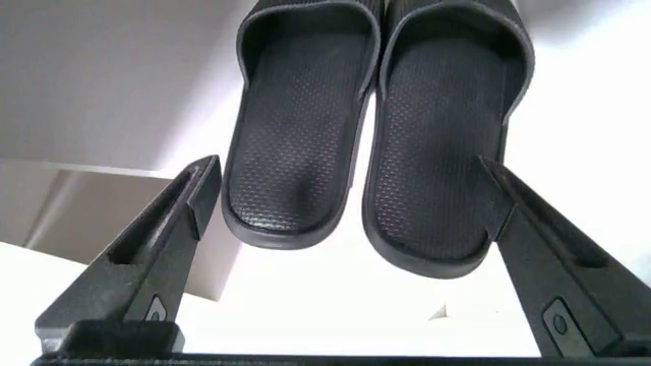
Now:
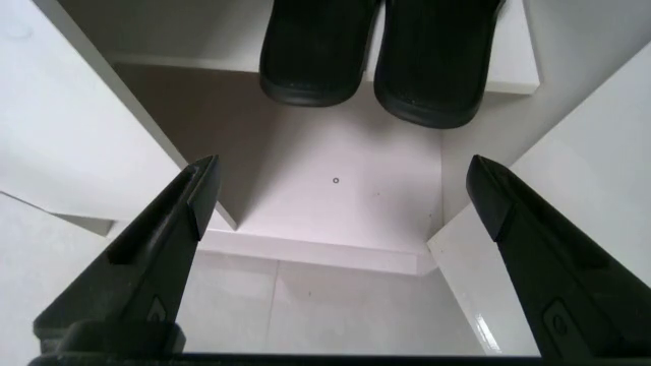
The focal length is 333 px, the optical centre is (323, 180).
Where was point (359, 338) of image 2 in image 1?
out of view
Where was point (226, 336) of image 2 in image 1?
out of view
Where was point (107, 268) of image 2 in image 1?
on the gripper
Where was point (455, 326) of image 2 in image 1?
out of view
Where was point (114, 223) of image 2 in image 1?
hidden
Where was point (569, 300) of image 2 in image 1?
on the gripper
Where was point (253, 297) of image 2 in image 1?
out of view
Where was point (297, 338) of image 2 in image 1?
out of view
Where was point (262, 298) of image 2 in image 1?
out of view
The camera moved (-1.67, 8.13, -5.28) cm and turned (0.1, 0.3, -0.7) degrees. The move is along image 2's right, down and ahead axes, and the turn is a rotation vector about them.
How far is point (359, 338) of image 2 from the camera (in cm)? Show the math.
In image 1: out of view, so can't triangulate
Estimated depth ≈ 49.7 cm
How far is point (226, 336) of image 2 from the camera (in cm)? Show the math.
In image 1: out of view, so can't triangulate
Estimated depth ≈ 50.3 cm
